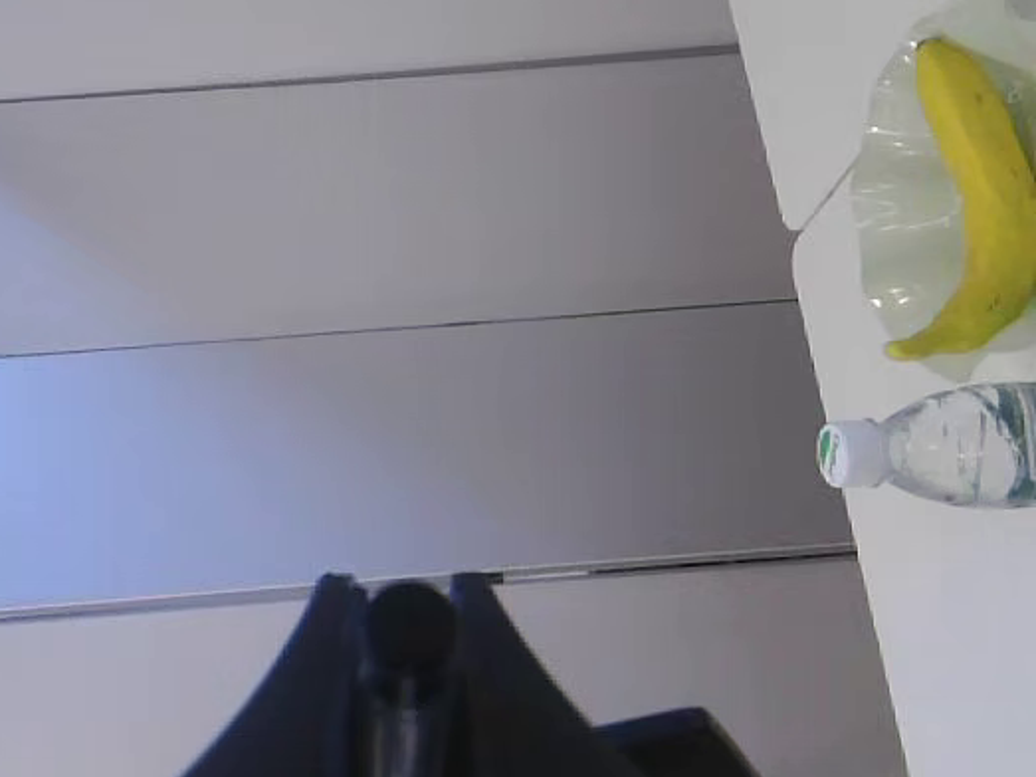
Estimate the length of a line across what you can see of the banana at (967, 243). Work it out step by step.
True span ~ 16.9 cm
Endpoints: (957, 353), (985, 69)
Span in pixels = sqrt((985 - 957)**2 + (353 - 69)**2) = 285 px
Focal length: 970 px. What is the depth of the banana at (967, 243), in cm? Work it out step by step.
Depth = focal length * true span / span in pixels = 970 * 16.9 / 285 = 57.5 cm
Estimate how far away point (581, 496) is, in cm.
134.9
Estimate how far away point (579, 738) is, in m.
0.081
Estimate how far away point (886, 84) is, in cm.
63.4
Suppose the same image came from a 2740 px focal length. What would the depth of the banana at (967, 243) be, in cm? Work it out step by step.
Depth = focal length * true span / span in pixels = 2740 * 16.9 / 285 = 162.5 cm
